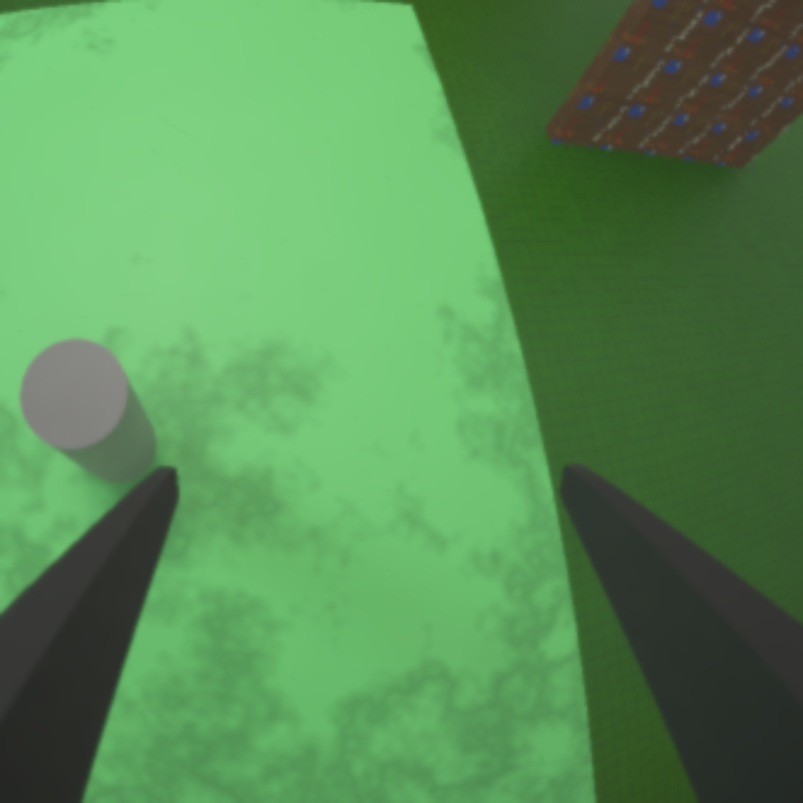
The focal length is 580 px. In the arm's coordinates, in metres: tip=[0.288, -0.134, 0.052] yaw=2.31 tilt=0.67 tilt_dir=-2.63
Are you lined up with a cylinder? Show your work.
Cylinder: at (88, 411)
Spot straight below the gripper: (313, 515)
Error right in the picture ~ -0.077 m
Error up in the picture ~ 0.020 m
Picture right, in the arm's axes = (cos(yaw), sin(yaw)) = (cos(2.31), sin(2.31)) = (-0.674, 0.739)
Picture up, in the arm's axes = (-sin(yaw), cos(yaw)) = (-0.739, -0.674)
Move = error right * picture right + error up * picture up = -0.077 * (-0.674, 0.739) + 0.020 * (-0.739, -0.674) = (0.037, -0.070) m
Target = tip + move = (0.288, -0.134) + (0.037, -0.070) = (0.325, -0.204) m
Distance to move = sqrt(0.037**2 + (-0.070)**2) = 0.079 m
Lined up (within 0.02 m)? 0.079 >= 0.02, so no
